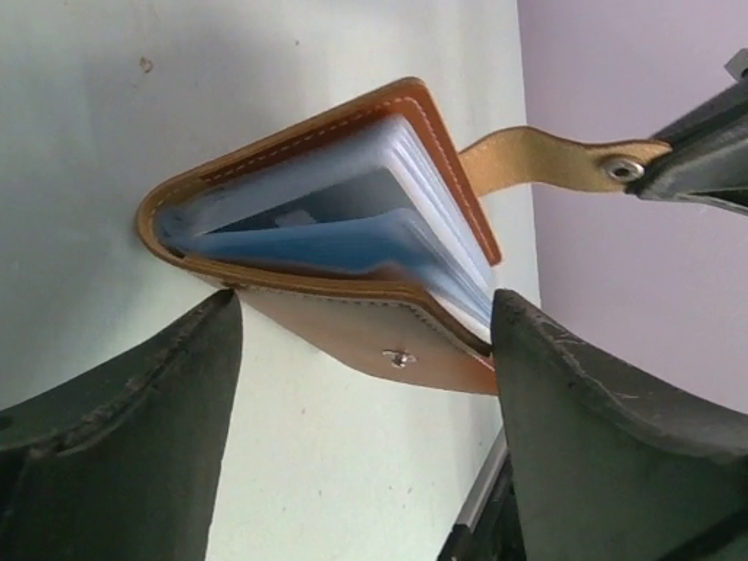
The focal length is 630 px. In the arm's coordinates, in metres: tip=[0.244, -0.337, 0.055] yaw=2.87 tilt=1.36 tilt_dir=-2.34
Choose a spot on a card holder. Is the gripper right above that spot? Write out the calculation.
Card holder: at (374, 319)
Going straight down, the gripper lands at: (365, 305)
Gap right in the image ≈ -0.010 m
Gap up in the image ≈ -0.004 m
Image right, in the arm's axes = (cos(yaw), sin(yaw)) = (cos(2.87), sin(2.87)) = (-0.963, 0.268)
Image up, in the arm's axes = (-sin(yaw), cos(yaw)) = (-0.268, -0.963)
Move = gap right · image right + gap up · image up = -0.010 · (-0.963, 0.268) + (-0.004) · (-0.268, -0.963) = (0.011, 0.001) m
New position = tip + move = (0.244, -0.337) + (0.011, 0.001) = (0.255, -0.336) m
Length of the move = √(0.011² + 0.001²) = 0.011 m
Lined up (within 0.02 m)? 0.011 < 0.02, so yes
